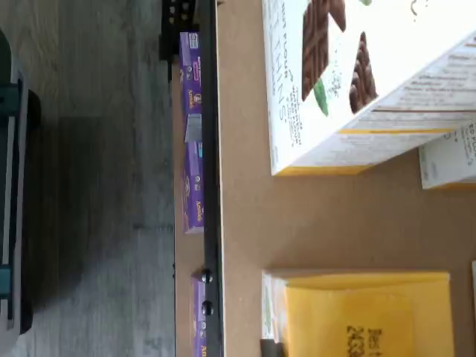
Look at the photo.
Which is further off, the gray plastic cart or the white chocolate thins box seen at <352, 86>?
gray plastic cart
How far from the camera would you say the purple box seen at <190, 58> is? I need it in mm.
729
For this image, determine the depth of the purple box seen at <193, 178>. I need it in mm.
703
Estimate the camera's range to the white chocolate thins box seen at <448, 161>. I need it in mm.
249
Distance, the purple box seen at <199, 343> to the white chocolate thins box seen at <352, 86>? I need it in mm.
595
